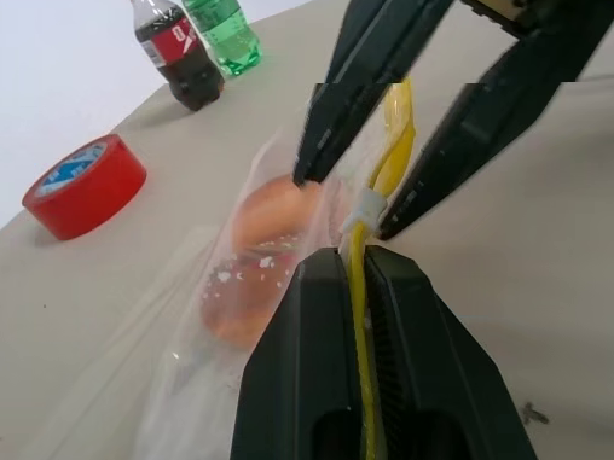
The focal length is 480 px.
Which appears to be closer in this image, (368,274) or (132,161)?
(368,274)

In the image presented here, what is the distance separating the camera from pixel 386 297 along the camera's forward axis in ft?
0.241

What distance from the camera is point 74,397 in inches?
10.39

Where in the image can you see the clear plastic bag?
(225, 349)

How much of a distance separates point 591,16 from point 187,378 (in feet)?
0.682

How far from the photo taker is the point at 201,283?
0.282 meters

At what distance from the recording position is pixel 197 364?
23.0cm

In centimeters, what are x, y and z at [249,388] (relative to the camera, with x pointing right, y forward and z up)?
(-0.8, 6.7, -2.2)

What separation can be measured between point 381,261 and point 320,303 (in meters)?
0.017

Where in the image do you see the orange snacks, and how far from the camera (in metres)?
(255, 263), 0.245 metres

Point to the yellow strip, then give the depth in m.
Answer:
[393,149], 0.106 m

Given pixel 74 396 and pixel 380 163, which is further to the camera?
pixel 74 396

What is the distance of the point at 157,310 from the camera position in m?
0.289

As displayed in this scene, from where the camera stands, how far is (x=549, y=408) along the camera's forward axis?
0.145 metres

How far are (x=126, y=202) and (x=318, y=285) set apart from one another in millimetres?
415

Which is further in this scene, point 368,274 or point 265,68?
point 265,68

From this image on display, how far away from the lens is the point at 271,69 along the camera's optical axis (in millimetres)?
552

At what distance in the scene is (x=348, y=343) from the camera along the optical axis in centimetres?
6.7

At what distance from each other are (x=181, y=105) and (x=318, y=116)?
544 mm

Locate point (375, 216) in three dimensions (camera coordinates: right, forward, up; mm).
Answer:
(14, 98, 3)
